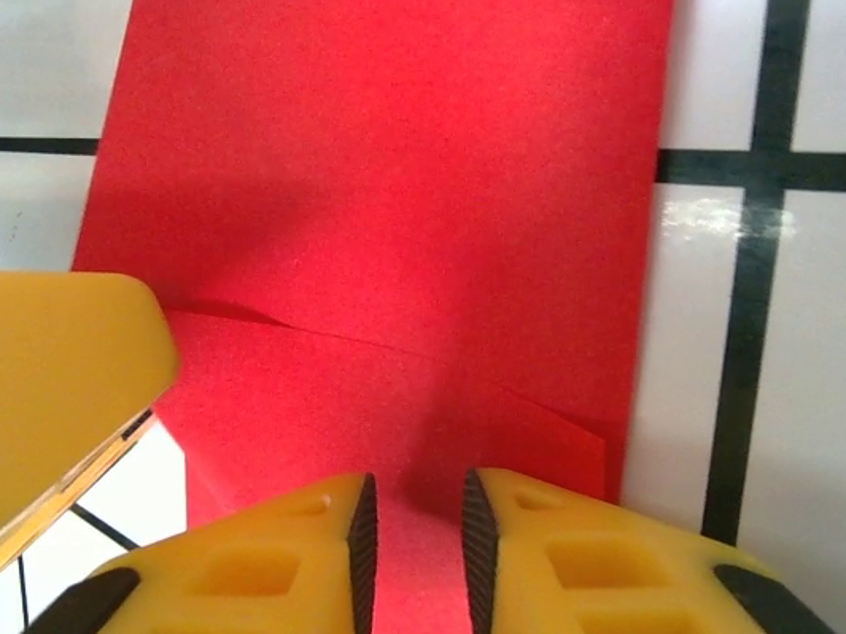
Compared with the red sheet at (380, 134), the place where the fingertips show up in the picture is lower.
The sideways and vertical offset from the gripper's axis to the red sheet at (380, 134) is 0.007 meters to the left and 0.049 meters up.
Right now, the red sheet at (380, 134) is 0.056 meters from the gripper tips.
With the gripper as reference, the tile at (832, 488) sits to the right.
